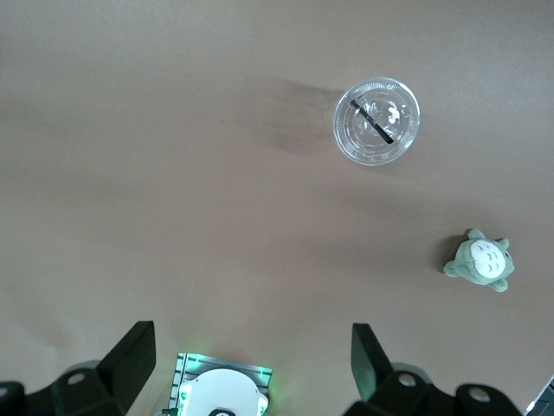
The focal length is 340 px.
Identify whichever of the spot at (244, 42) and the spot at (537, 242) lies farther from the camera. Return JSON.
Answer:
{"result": "spot at (537, 242)"}
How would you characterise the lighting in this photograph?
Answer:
The lighting is soft and diffuse, with faint shadows falling to the left of the objects on the surface.
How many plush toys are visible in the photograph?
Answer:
One plush toy.
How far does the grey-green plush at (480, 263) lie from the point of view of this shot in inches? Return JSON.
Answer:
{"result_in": 20.9}
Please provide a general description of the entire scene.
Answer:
The photograph shows a mostly empty, plain greyish-beige surface. A clear round container with a dark, slender item in it is at the upper right, and a small grey-green plush with a pale belly lies below it near the right edge. Two black gripper parts and a white, rounded object with a pale green frame appear along the bottom edge.
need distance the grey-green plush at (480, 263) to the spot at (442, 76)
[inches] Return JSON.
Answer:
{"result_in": 11.7}
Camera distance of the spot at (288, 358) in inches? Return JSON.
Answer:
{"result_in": 26.8}
